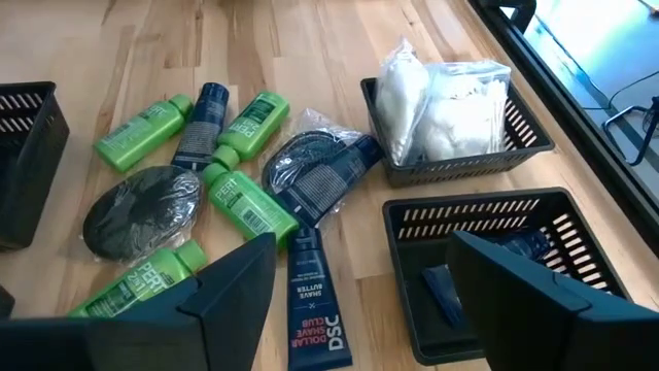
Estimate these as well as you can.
[request] Need the farther of the surface at (524, 266) and the surface at (159, 259) from the camera.
A) the surface at (159, 259)
B) the surface at (524, 266)
[reply] A)
[request] Tell me how much more distant the surface at (571, 190) is than the surface at (435, 327).
A) 2 in
B) 3 in
C) 7 in
D) 5 in
[reply] B)
[request] At what distance from the camera does the surface at (440, 150) appear?
A) 7 in
B) 12 in
[reply] B)
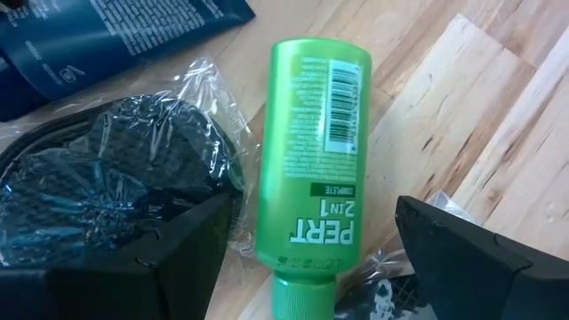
[request] Need the farther of the surface at (154, 83) and the surface at (460, 307) from the camera.
A) the surface at (154, 83)
B) the surface at (460, 307)
[reply] A)
[request] At what distance from the camera does the surface at (537, 130) appear?
A) 5 in
B) 7 in
[reply] A)
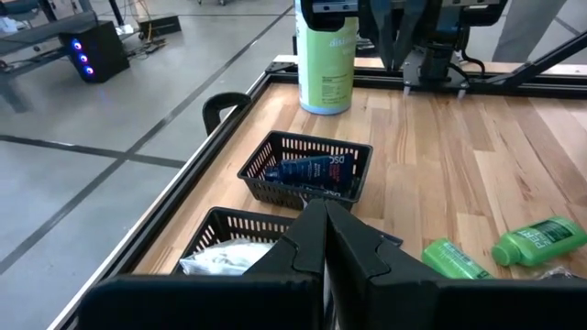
[request] Need the farther of the surface at (124, 200) and the surface at (100, 69) from the camera.
A) the surface at (124, 200)
B) the surface at (100, 69)
[reply] B)
[request] At what distance from the camera does the surface at (569, 16) appear?
A) 62 in
B) 30 in
C) 132 in
[reply] C)
